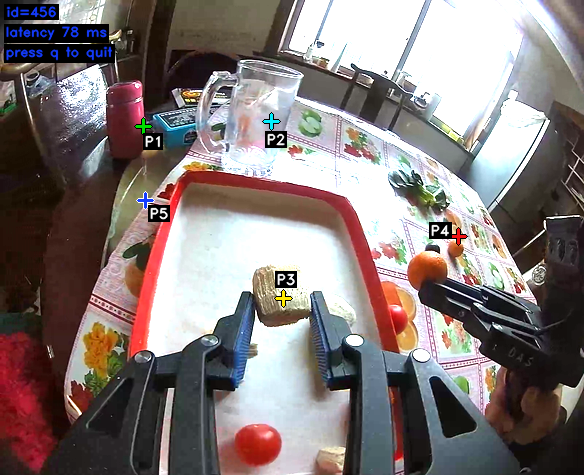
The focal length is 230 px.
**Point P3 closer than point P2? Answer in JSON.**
{"estimate": true}

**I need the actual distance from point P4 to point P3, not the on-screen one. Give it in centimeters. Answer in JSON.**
{"estimate_cm": 49.8}

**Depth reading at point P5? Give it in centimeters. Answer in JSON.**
{"estimate_cm": 23.4}

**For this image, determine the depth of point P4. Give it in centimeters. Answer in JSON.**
{"estimate_cm": 39.5}

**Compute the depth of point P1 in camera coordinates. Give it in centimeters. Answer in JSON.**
{"estimate_cm": 29.9}

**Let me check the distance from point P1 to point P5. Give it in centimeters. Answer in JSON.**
{"estimate_cm": 17.7}

